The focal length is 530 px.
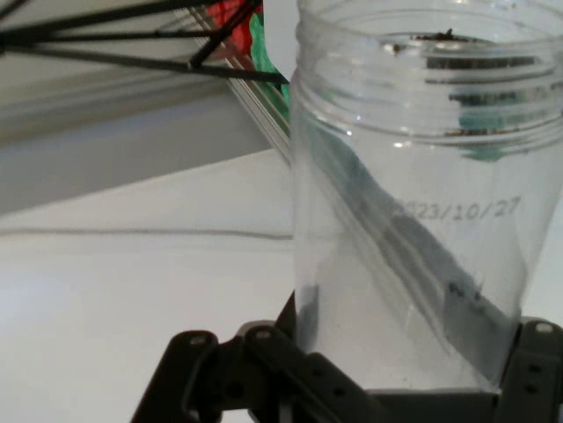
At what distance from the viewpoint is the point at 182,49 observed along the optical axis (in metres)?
1.32

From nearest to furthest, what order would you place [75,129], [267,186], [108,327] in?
[108,327] < [267,186] < [75,129]

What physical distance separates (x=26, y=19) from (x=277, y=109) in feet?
3.01

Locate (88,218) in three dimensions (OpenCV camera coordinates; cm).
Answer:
(-31.9, 1.2, 88.5)

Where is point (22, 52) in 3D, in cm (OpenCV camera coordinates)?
(-41.4, -25.5, 85.9)

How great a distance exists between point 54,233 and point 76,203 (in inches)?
2.99

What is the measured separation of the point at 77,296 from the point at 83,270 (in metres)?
0.05

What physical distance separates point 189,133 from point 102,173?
197 millimetres

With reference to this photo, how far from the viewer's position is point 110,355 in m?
0.70

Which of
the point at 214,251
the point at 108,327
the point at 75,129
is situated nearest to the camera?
the point at 108,327

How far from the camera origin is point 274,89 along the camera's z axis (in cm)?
108.3

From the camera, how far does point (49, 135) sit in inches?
42.51

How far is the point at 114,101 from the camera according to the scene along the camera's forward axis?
1167 mm

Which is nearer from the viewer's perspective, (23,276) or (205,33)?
(23,276)

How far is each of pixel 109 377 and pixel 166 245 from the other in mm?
235

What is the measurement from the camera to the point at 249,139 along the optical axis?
3.548 ft

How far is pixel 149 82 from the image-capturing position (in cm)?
120.6

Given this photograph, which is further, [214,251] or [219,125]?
[219,125]

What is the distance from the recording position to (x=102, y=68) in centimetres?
119.8

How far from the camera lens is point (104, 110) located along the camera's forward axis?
114.7 cm

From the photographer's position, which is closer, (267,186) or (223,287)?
(223,287)

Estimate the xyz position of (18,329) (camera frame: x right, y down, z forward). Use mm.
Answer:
(-354, 158, 725)

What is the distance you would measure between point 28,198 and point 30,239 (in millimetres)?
118
